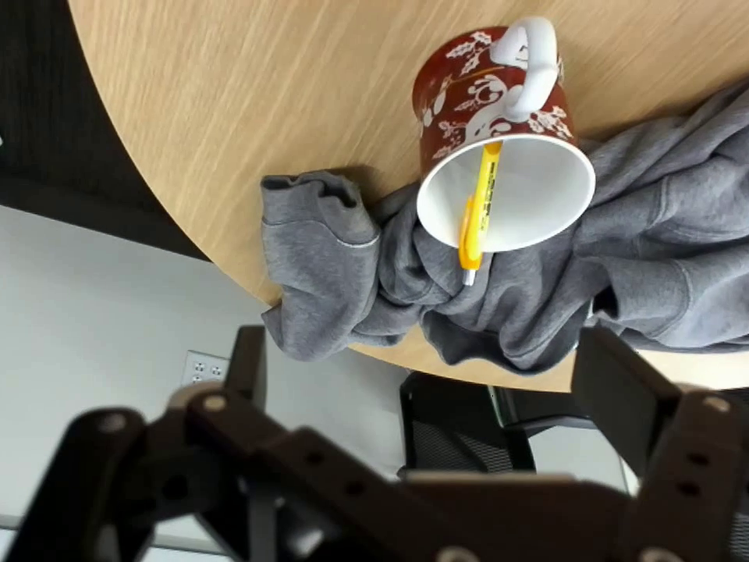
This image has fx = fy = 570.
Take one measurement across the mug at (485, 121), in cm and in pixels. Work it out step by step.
Physical size ≈ 12.5 cm
Edge pixels: (461, 35), (521, 247)
Size in pixels = √((521 − 461)² + (247 − 35)²) = 220 px
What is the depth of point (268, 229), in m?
0.457
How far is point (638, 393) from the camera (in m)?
0.129
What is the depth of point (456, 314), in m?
0.451
